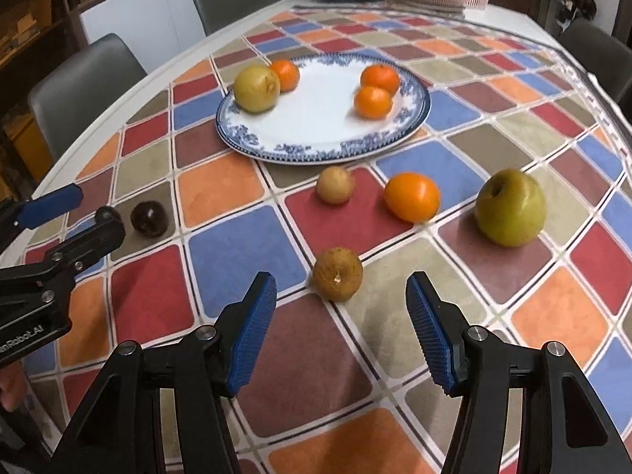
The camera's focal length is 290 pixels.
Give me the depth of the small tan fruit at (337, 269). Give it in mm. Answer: 142 mm
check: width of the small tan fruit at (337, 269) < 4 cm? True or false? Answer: True
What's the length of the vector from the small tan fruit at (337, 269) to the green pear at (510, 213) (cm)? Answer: 10.4 cm
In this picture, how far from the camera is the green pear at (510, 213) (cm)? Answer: 14.5 cm
